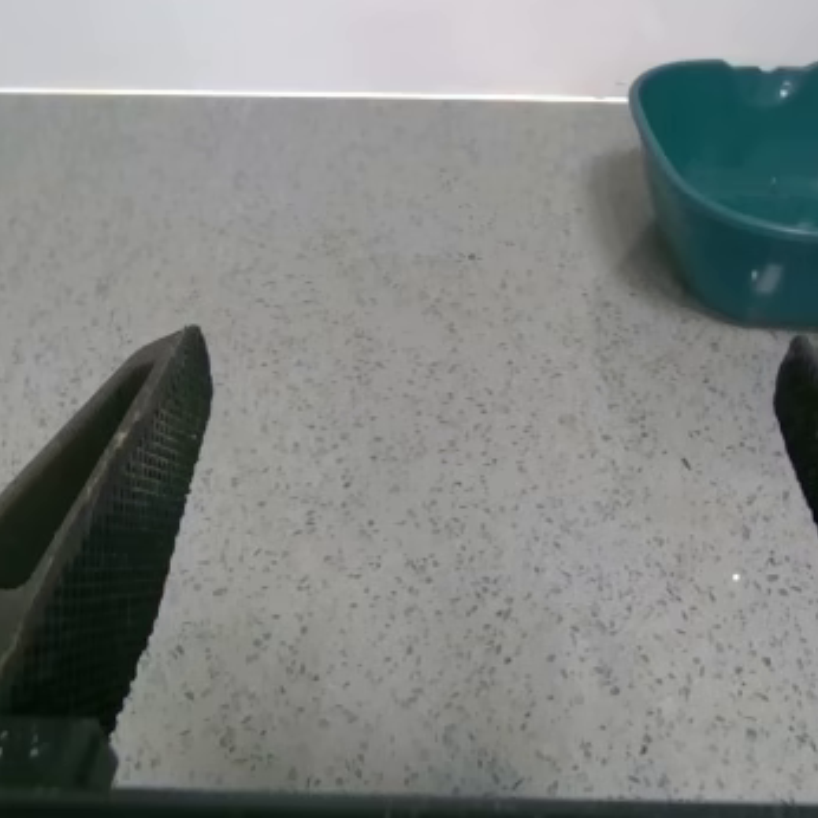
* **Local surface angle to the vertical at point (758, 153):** 24 degrees
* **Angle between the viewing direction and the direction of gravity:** 44 degrees
